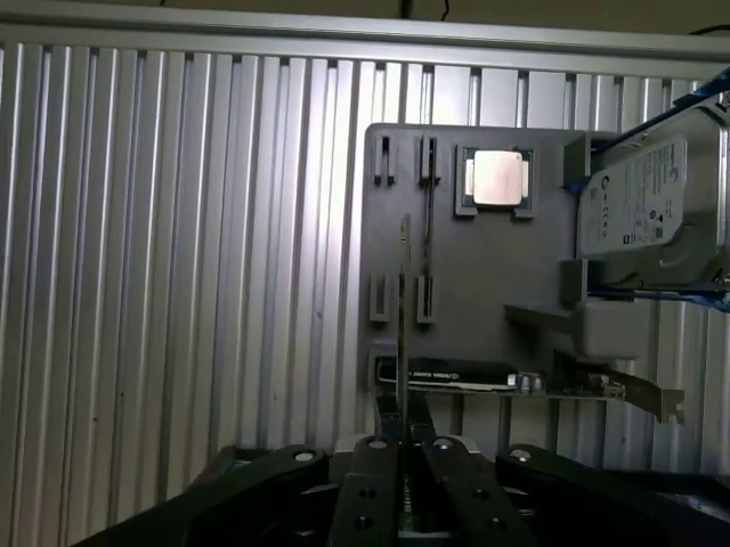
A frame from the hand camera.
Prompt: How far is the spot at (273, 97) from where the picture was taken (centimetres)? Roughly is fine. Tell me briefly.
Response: The spot at (273, 97) lies at roughly 37cm from the camera.

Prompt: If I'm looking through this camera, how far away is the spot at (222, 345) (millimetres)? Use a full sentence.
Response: The spot at (222, 345) has a depth from the camera of 367mm.

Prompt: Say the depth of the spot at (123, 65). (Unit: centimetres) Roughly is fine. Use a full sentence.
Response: From the viewpoint of this photo, the spot at (123, 65) is 37cm away.

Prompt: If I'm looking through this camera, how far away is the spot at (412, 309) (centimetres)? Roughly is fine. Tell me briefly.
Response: Measured from the camera, the spot at (412, 309) is 35cm away.

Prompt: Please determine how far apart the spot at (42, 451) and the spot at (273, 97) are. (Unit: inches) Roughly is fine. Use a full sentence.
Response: In the real scene, the spot at (42, 451) and the spot at (273, 97) are separated by 14in, point to point.

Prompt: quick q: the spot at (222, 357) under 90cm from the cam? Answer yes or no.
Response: Yes

